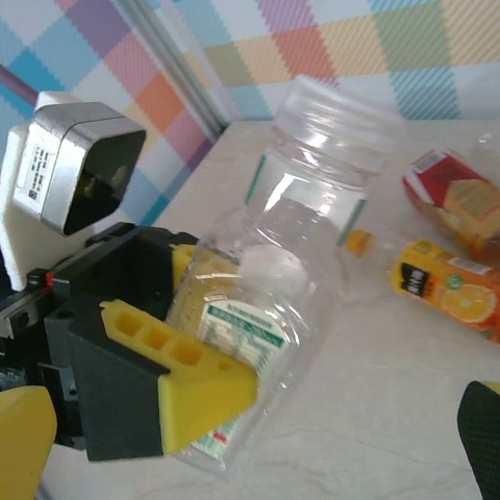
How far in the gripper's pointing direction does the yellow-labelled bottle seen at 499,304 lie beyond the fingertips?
The approach depth from the fingertips to the yellow-labelled bottle seen at 499,304 is about 220 mm.
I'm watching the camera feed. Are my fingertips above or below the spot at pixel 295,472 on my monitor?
The fingertips appear above the spot at pixel 295,472 in the photo.
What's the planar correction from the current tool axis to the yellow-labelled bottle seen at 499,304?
The alignment correction needed for the yellow-labelled bottle seen at 499,304 in the gripper's frame is 207 mm right and 119 mm down.
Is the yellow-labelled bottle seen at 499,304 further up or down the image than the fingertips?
The yellow-labelled bottle seen at 499,304 is further up in the image.
